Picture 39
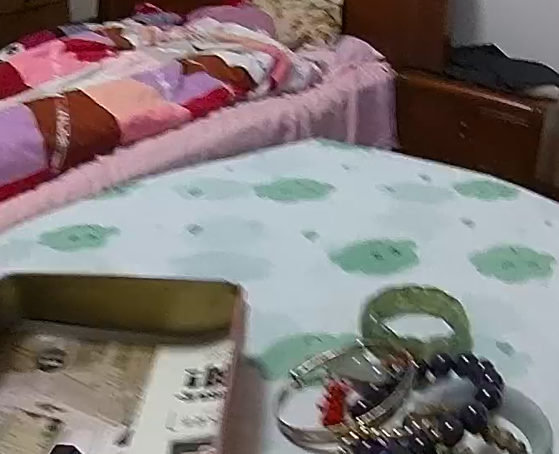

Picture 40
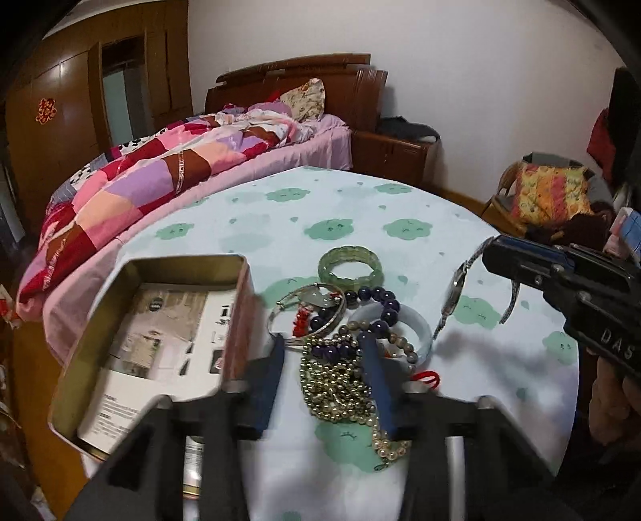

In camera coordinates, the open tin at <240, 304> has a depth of 7 in.
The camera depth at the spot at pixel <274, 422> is 6 in.
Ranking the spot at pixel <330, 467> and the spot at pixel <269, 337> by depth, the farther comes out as the spot at pixel <269, 337>.
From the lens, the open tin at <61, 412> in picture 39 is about 9 in away.
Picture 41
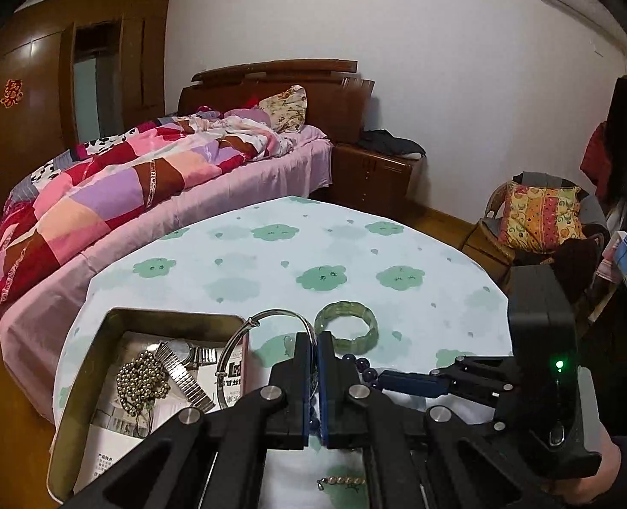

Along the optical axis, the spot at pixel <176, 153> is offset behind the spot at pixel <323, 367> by 34 in.
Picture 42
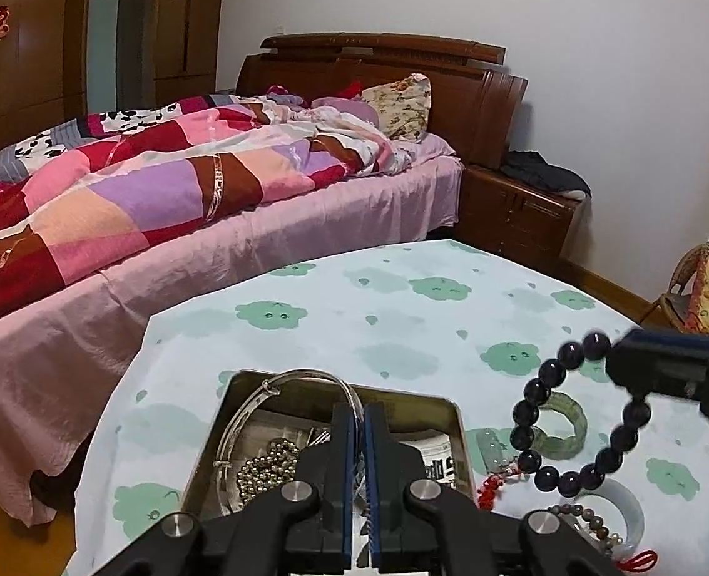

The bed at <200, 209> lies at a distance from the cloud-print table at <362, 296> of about 24 in.
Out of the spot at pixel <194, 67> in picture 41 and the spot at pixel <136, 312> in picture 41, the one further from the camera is the spot at pixel <194, 67> in picture 41.
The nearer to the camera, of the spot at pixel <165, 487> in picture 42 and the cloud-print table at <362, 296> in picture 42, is the spot at pixel <165, 487> in picture 42.
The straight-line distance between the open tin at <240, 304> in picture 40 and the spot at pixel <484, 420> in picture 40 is 7 in.
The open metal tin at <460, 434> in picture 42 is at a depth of 8 in.
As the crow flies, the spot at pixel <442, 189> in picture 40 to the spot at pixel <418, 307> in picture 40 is 72 in.
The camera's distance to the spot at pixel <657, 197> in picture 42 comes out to 54 in.
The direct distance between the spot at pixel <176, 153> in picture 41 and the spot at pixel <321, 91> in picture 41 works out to 44 in.
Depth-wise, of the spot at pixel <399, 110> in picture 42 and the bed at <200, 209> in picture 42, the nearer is the bed at <200, 209> in picture 42.
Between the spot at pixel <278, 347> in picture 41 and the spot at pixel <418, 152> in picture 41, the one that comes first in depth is the spot at pixel <278, 347> in picture 41.
